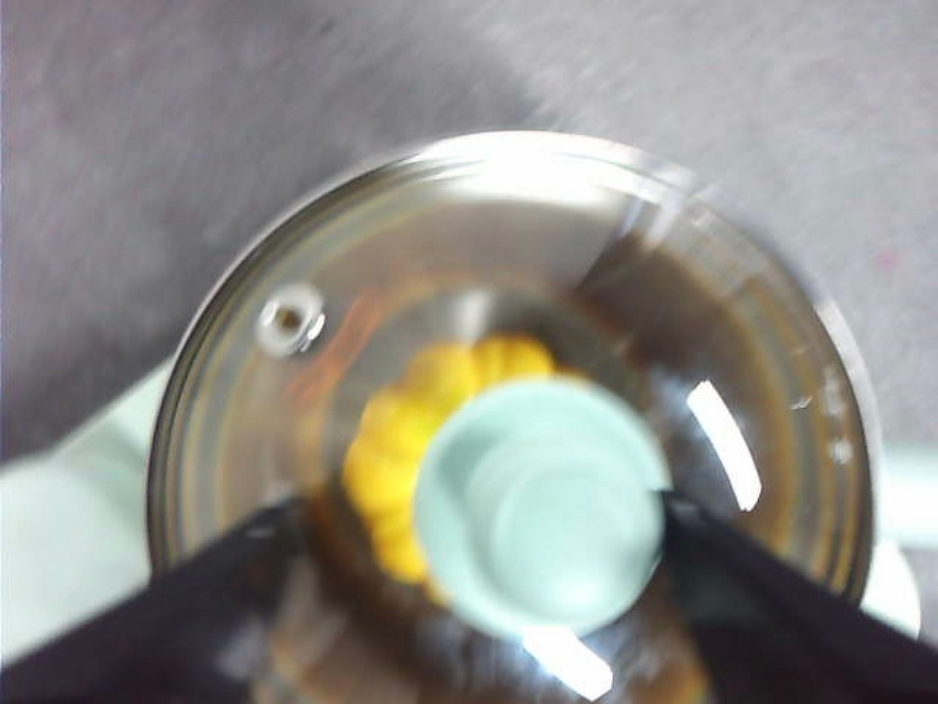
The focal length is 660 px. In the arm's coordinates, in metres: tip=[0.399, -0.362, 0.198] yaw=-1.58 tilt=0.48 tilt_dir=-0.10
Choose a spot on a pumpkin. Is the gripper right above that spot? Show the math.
Pumpkin: pixel (384, 448)
Spot straight below the gripper: (485, 512)
Offset right in the picture ≈ -0.023 m
Offset up in the picture ≈ 0.011 m
Picture right, in the arm's axes = (cos(yaw), sin(yaw)) = (cos(-1.58), sin(-1.58)) = (-0.009, -1.000)
Picture up, in the arm's axes = (-sin(yaw), cos(yaw)) = (1.000, -0.009)
Move = offset right · picture right + offset up · picture up = -0.023 · (-0.009, -1.000) + 0.011 · (1.000, -0.009) = (0.011, 0.023) m
New position = tip + move = (0.399, -0.362) + (0.011, 0.023) = (0.410, -0.339) m
Length of the move = √(0.011² + 0.023²) = 0.025 m
Lined up (within 0.02 m)? 0.025 ≥ 0.02, so no
